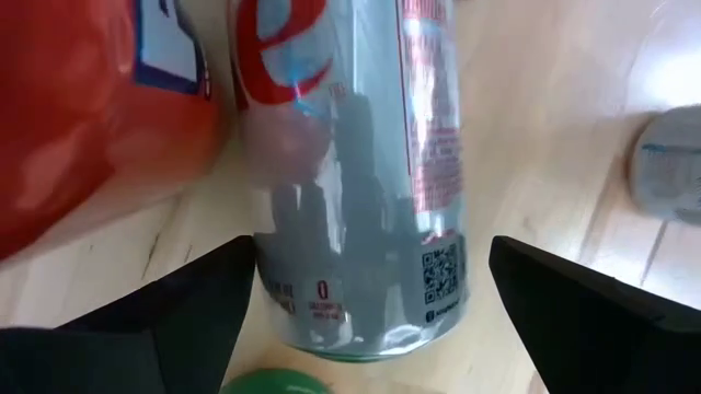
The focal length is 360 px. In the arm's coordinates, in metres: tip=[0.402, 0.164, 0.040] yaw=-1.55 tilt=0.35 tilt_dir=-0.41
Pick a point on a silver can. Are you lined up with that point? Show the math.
Silver can: at (362, 187)
Spot straight below the gripper: (383, 255)
Gap right in the picture ≈ -0.012 m
Gap up in the picture ≈ 0.021 m
Picture right, in the arm's axes = (cos(yaw), sin(yaw)) = (cos(-1.55), sin(-1.55)) = (0.021, -1.000)
Picture up, in the arm's axes = (-sin(yaw), cos(yaw)) = (1.000, 0.021)
Move = gap right * picture right + gap up * picture up = -0.012 * (0.021, -1.000) + 0.021 * (1.000, 0.021) = (0.021, 0.012) m
Goal = tip + move = (0.402, 0.164) + (0.021, 0.012) = (0.423, 0.176) m
Length of the move = sqrt(0.021^2 + 0.012^2) = 0.024 m
Lined up (within 0.02 m)? 0.024 >= 0.02, so no
